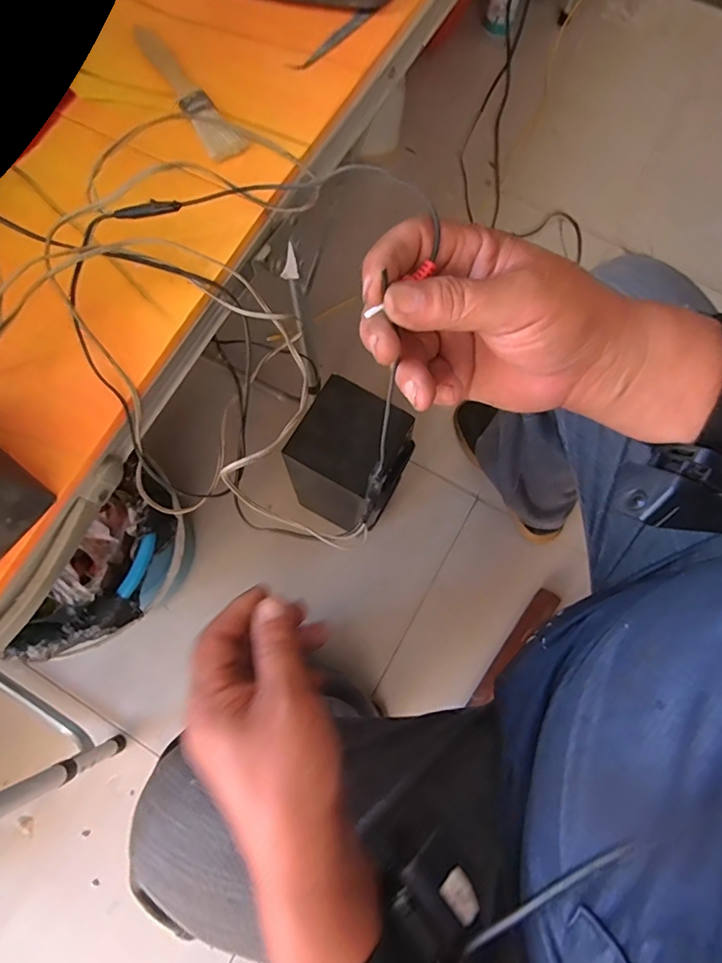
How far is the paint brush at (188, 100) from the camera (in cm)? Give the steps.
Edge pixels: (133, 29), (238, 155)
Physical size parallel to the image plane ≈ 12.2 cm
Size in pixels = √((238 - 133)² + (155 - 29)²) = 164 px
Focal length ≈ 490 px
Depth = focal length × physical size / size in pixels = 490 × 12.2 / 164 = 36.5 cm
